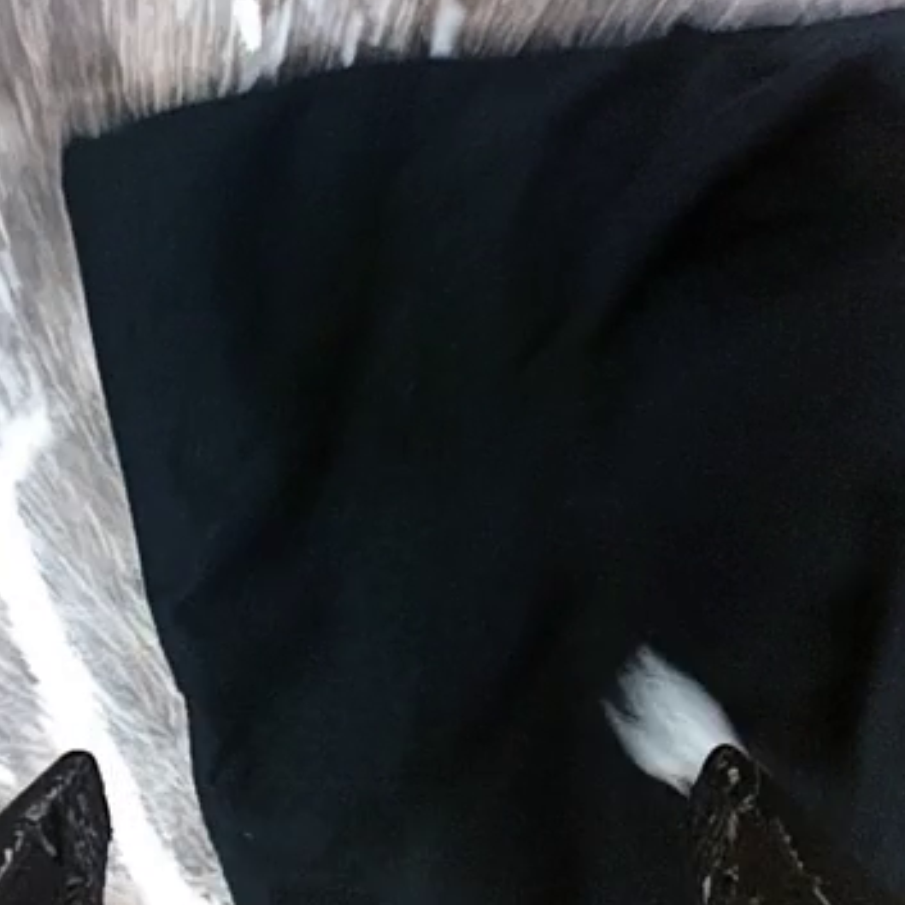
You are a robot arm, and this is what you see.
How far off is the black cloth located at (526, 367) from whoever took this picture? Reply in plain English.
I'd say 8.6 inches.
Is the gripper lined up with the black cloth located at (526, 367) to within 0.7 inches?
No
